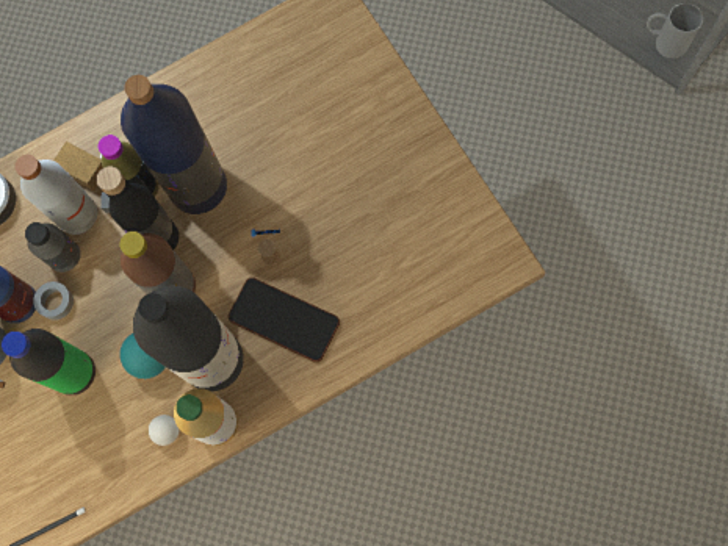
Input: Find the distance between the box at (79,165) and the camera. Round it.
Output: approx. 133cm
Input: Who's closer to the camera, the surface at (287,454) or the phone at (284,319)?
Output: the phone at (284,319)
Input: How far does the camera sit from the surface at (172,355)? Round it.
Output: approx. 103cm
